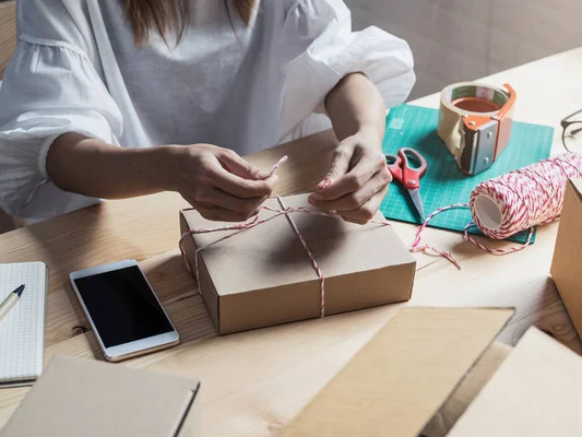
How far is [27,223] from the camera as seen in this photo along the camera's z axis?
4.05 ft

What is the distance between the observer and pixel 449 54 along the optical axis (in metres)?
1.81

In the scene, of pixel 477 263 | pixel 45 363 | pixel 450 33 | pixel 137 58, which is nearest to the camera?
pixel 45 363

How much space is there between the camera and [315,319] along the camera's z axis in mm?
731

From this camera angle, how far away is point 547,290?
0.77 meters

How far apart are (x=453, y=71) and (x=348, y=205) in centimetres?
118

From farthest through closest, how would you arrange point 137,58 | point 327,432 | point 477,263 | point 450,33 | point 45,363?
point 450,33 > point 137,58 > point 477,263 > point 45,363 > point 327,432

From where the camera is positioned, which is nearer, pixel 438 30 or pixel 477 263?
pixel 477 263

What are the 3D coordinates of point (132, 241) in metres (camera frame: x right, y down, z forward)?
(-0.18, 0.03, 0.83)

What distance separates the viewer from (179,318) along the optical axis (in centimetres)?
73

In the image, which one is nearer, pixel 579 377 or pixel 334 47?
pixel 579 377

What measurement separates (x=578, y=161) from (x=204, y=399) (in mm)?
529

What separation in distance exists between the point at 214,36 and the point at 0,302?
536 mm

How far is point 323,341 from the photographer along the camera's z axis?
27.7 inches

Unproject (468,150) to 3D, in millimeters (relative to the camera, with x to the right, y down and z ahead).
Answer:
(227, -87, 935)

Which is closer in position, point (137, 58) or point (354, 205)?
point (354, 205)

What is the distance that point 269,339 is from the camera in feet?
2.32

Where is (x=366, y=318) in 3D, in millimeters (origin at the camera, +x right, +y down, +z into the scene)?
(75, 100, 734)

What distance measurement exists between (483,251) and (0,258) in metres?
0.53

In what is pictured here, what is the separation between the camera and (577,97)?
114cm

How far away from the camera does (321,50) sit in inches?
41.5

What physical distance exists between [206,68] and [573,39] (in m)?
0.83

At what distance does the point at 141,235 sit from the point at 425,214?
34 centimetres
